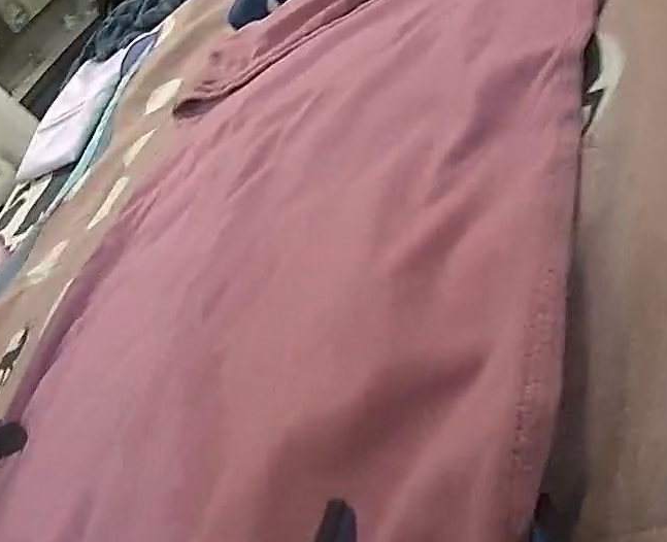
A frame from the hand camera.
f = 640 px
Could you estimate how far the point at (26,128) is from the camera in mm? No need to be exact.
2870
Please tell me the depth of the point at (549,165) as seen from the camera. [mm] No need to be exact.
167
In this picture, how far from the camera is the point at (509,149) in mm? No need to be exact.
184
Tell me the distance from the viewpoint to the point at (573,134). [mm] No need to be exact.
171
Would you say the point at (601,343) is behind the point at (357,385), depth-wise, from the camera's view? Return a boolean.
false
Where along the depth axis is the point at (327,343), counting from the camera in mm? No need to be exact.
182
